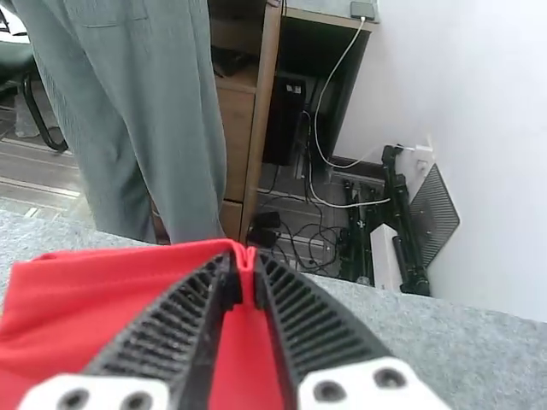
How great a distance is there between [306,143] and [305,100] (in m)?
0.23

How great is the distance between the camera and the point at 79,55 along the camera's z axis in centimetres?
69.3

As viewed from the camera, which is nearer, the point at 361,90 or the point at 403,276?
the point at 403,276

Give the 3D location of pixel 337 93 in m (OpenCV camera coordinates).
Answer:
(0.257, -0.406, 1.466)

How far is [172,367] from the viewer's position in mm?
83

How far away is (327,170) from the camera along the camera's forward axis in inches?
65.60

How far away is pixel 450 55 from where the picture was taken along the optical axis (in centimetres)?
122.2

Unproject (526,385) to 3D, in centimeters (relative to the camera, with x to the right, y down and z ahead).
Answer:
(24.6, 17.6, 36.7)

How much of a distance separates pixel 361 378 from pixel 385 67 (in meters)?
1.45

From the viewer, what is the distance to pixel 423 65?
1.31 m

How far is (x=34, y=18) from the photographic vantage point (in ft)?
2.07

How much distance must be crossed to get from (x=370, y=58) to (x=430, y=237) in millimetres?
667

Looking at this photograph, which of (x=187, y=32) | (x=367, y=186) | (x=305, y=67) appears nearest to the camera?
(x=187, y=32)

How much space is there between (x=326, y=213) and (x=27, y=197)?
1088mm

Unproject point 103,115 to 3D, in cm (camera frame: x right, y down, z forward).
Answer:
(-33.5, -17.3, 79.0)

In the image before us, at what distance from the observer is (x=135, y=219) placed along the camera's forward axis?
101.4 cm

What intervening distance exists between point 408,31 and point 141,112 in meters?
0.98

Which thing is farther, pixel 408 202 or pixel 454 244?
pixel 408 202

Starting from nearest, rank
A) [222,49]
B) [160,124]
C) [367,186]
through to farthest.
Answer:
1. [160,124]
2. [222,49]
3. [367,186]

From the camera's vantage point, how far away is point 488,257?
886 millimetres

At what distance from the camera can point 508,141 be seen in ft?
2.92

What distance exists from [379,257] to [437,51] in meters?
0.69

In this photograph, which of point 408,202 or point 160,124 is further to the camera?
point 408,202
